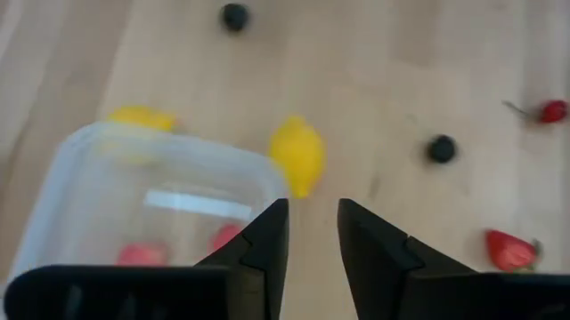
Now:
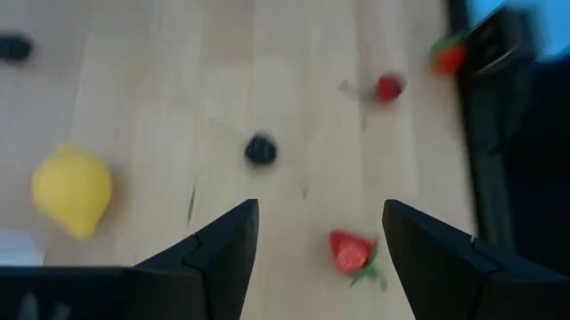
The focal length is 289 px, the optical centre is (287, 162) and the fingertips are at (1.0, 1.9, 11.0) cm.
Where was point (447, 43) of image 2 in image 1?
out of view
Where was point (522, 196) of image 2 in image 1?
out of view
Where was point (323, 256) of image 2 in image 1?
[476, 250]
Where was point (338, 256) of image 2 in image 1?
[502, 252]
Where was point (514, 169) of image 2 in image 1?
out of view
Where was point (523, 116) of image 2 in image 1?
out of view
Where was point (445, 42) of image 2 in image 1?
out of view
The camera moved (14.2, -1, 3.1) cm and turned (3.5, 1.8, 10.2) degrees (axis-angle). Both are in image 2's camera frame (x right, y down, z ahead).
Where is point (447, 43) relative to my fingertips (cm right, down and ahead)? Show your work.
In image 1: out of view, so can't triangulate
Depth by eye ≈ 26.4 cm
Right of the camera ≈ 14.8 cm
Down from the camera ≈ -11.1 cm
From the fingertips = (right, down, depth) − fingertips = (14.8, -11.1, 26.4) − (1.0, 1.9, 11.0) = (13.8, -13.0, 15.4) cm
Between the fingers? no
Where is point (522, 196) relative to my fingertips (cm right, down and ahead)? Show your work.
In image 1: out of view, so can't triangulate
Depth by eye ≈ 24.0 cm
Right of the camera ≈ 19.7 cm
Down from the camera ≈ 2.8 cm
From the fingertips = (right, down, depth) − fingertips = (19.7, 2.8, 24.0) − (1.0, 1.9, 11.0) = (18.7, 0.9, 13.0) cm
Between the fingers? no
